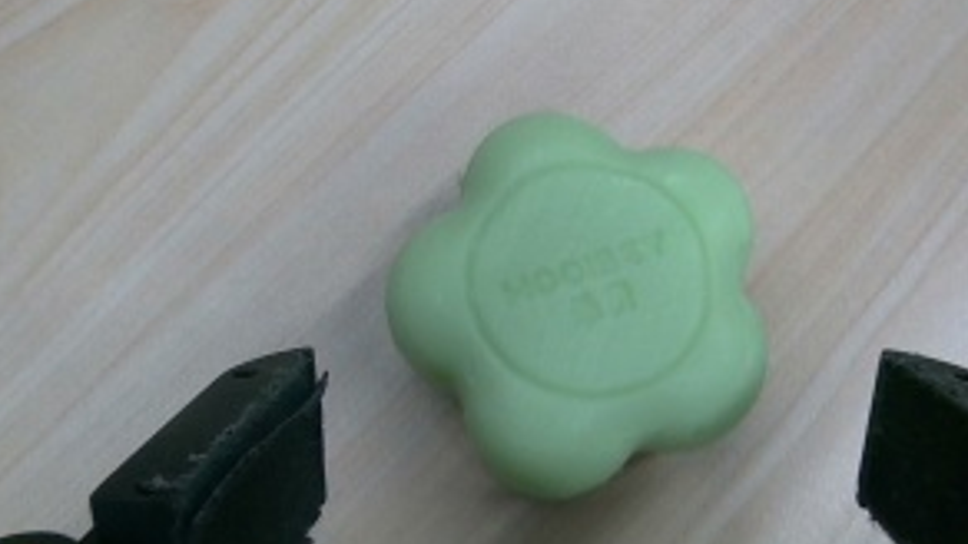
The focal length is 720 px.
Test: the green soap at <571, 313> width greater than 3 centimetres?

Yes

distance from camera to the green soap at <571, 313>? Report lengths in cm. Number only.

11.2

